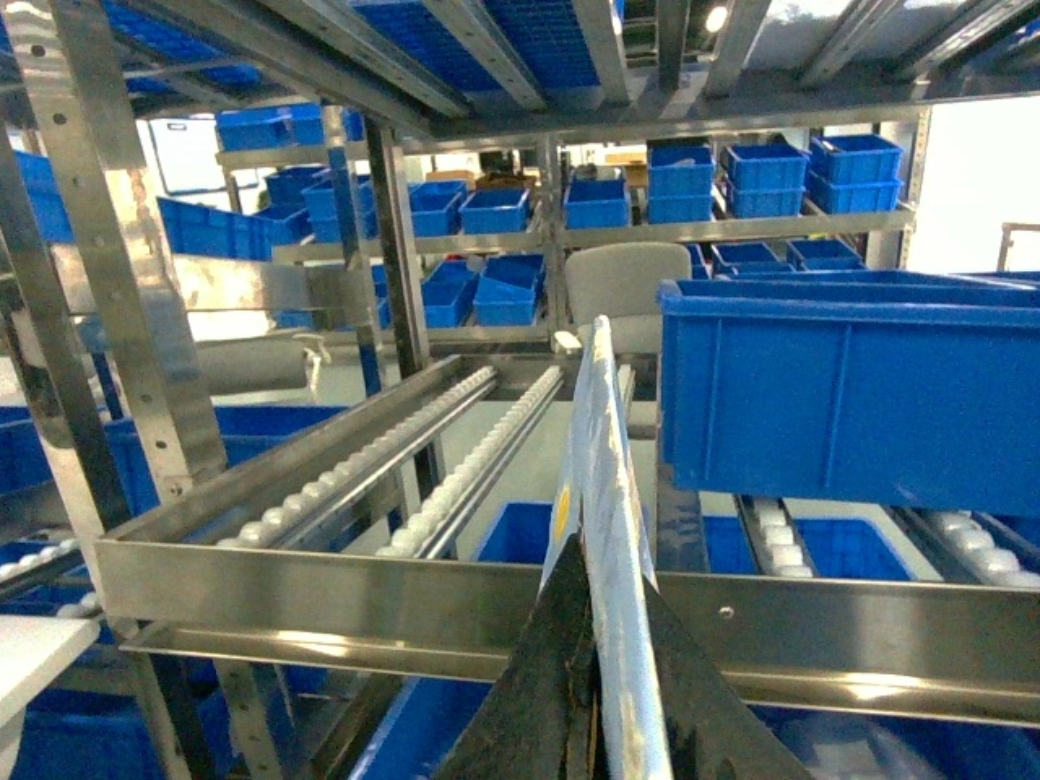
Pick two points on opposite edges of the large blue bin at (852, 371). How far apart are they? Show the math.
Actual size: about 17.3 cm
Edges: (845, 500), (857, 302)
Size in the image = sqrt((857 - 845)^2 + (500 - 302)^2) = 198 px
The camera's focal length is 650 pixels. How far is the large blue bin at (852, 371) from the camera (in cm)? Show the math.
Distance = focal length * actual size / size in the image = 650 * 17.3 / 198 = 56.8 cm
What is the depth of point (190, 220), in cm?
103.4
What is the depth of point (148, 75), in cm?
101.5
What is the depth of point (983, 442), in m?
0.532
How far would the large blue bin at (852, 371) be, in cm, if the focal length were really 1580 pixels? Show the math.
Distance = focal length * actual size / size in the image = 1580 * 17.3 / 198 = 138.1 cm
